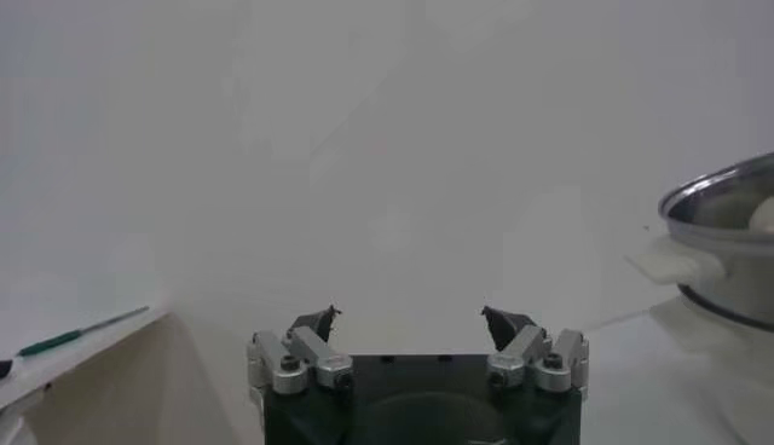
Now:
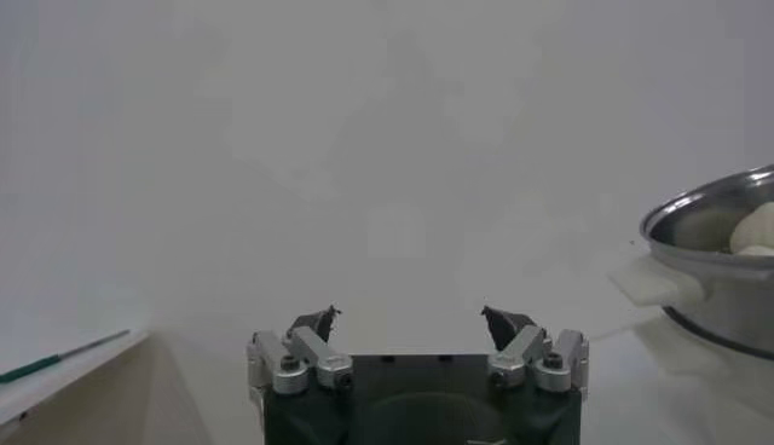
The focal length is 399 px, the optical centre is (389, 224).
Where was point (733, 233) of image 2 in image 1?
[752, 217]
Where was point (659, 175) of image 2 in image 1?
[676, 161]
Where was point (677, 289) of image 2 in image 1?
[697, 266]
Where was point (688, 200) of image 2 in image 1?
[708, 182]
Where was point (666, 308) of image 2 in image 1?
[683, 289]
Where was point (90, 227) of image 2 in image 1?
[108, 206]
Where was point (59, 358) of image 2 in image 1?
[80, 333]
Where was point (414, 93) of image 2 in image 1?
[430, 75]
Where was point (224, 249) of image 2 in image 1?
[239, 229]
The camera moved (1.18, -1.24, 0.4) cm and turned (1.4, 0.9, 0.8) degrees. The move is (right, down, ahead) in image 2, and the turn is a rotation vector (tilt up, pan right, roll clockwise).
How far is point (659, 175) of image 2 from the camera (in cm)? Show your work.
In image 1: (676, 161)
Lens distortion: small
Corrected for the turn = (676, 161) rotated by (-1.4, -0.9, -0.8) degrees = (665, 168)
Shift in y = 168 - 175 = -7 px, too small to triangulate
Depth by eye ≈ 58.3 cm
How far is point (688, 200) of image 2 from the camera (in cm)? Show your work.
In image 1: (708, 182)
Lens distortion: small
Corrected for the turn = (708, 182) rotated by (-1.4, -0.9, -0.8) degrees = (697, 188)
Shift in y = 188 - 200 = -12 px
Pixels from centre = 188 - 224 = -36 px
Depth = (focal length · move down - pixels from centre · move ahead) / shift = (399 · (-1.24) - (-36) · 0.4) / (-12) = (-494.76 - (-14.4)) / (-12) = -480.36 / (-12) = 40.0 cm
